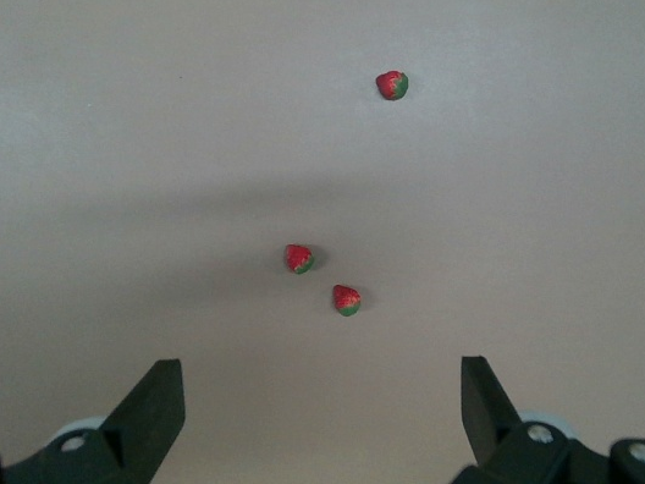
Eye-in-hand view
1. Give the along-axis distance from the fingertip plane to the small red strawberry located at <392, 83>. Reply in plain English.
Roughly 38.6 cm.
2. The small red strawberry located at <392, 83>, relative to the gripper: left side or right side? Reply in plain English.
Right, that's it.
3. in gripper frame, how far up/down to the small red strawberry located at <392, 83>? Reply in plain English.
You'd move 13.8 cm up.
